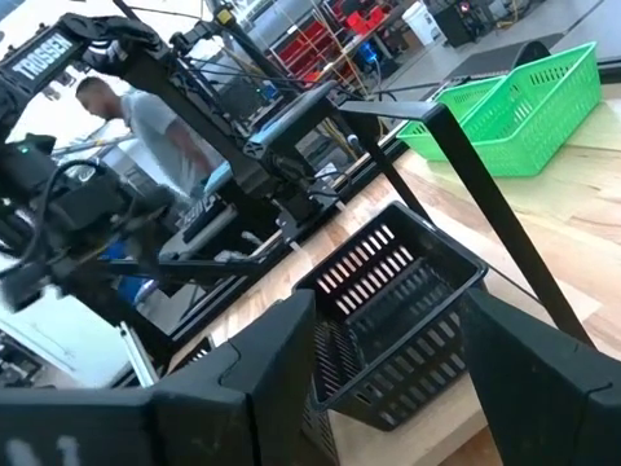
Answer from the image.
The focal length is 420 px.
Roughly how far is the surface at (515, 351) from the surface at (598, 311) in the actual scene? 236 mm
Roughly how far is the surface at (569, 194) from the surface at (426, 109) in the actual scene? 267 mm
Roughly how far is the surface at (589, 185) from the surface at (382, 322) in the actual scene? 220 mm
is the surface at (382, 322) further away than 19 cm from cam Yes
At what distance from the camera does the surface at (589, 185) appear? 351 mm
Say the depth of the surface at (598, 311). 255 mm
